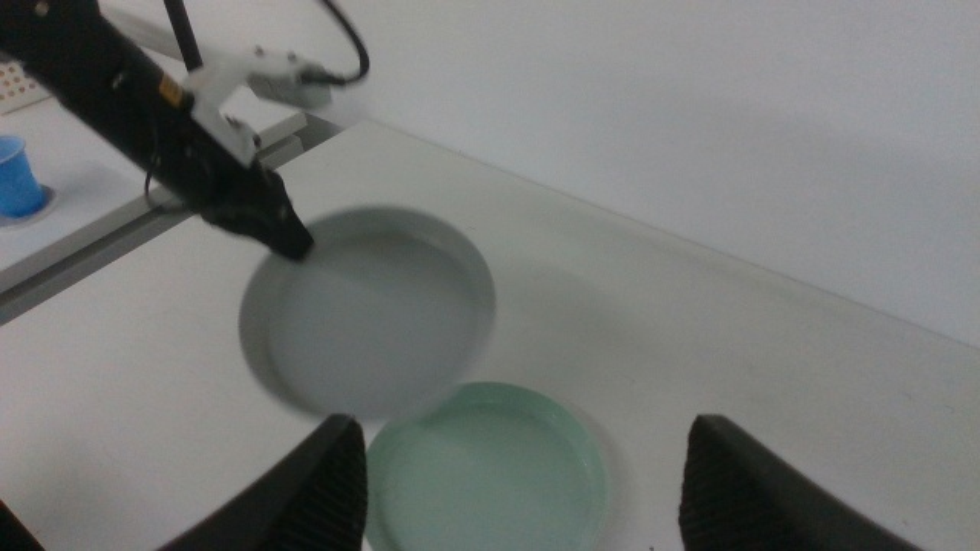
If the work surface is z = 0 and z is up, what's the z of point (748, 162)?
about 11.1 cm
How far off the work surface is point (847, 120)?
about 17.5 cm
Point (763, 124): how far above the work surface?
about 15.2 cm
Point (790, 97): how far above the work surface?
about 18.2 cm
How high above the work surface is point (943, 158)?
about 16.4 cm
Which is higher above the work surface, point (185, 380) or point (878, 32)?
point (878, 32)
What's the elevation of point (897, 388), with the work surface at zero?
about 0.0 cm
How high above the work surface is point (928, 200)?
about 12.5 cm
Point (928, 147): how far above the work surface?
about 17.0 cm
